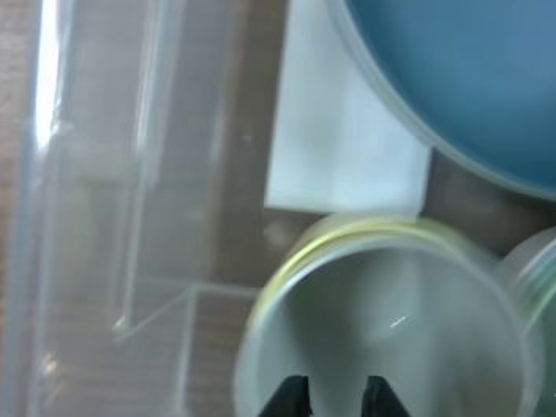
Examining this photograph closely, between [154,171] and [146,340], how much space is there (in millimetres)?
78

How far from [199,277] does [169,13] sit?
0.117m

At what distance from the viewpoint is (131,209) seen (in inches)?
9.40

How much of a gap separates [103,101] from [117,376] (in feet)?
0.411

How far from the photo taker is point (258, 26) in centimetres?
22.8

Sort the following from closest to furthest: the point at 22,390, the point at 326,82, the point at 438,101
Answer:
the point at 438,101 → the point at 326,82 → the point at 22,390

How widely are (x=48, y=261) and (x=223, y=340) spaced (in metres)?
0.086

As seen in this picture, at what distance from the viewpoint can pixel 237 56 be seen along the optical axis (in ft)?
0.753

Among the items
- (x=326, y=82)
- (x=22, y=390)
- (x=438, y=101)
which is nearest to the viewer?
(x=438, y=101)

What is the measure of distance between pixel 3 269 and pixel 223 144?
11.3 centimetres

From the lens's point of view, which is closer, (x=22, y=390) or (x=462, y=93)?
(x=462, y=93)

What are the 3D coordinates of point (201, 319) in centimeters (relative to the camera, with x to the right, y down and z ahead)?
(-3.5, 5.2, 24.3)

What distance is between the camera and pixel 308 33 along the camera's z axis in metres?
0.226

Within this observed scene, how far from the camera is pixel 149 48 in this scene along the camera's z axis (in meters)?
0.231

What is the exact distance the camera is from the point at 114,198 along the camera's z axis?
23.9cm

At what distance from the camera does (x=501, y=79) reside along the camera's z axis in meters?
0.212

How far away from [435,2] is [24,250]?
8.26 inches

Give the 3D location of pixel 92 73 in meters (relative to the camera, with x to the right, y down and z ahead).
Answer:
(-0.079, -0.058, 0.233)

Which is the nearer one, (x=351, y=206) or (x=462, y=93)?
(x=462, y=93)

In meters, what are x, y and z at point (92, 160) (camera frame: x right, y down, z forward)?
(-0.081, -0.021, 0.237)

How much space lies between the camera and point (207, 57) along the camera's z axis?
0.230m

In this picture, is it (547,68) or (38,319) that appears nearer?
(547,68)

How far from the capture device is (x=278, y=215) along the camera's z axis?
23.6 centimetres
